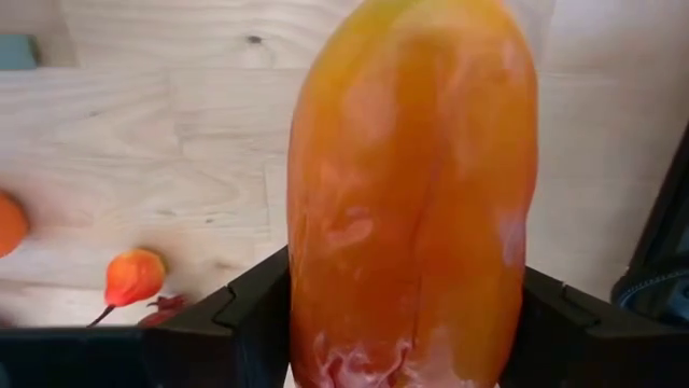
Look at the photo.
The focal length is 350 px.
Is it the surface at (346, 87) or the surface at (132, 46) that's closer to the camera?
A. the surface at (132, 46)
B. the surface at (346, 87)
B
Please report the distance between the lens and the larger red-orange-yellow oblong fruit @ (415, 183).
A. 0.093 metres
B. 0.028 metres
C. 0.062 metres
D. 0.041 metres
C
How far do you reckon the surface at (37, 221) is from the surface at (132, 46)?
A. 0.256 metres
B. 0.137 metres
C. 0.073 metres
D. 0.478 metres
B
